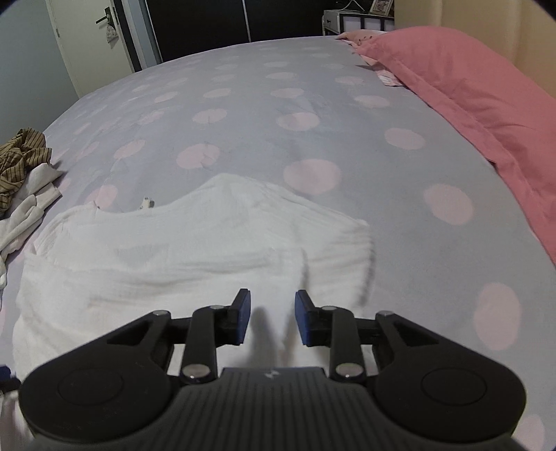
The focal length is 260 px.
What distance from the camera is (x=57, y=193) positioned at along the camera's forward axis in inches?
14.12

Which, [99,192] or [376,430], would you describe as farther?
[99,192]

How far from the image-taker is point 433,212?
0.829 ft

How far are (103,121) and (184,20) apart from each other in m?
1.67

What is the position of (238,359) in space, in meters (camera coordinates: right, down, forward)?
(-0.024, 0.083, 0.156)

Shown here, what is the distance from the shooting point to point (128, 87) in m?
0.83

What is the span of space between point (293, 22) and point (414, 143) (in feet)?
6.43

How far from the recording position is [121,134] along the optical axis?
0.49 m

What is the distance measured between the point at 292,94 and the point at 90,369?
21.87 inches

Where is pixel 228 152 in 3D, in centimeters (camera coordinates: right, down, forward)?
(-6.7, -11.8, 36.4)

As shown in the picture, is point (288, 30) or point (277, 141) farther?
point (288, 30)

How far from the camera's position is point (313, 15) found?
1.50m

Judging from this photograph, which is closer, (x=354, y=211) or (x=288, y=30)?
(x=354, y=211)

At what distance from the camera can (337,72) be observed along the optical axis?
58.0 cm

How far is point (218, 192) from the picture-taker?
11.82 inches

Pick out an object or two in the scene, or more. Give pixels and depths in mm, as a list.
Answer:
- door (101,42): 1348 mm

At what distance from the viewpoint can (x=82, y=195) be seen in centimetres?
35.7

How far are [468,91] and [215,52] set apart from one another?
1.07m
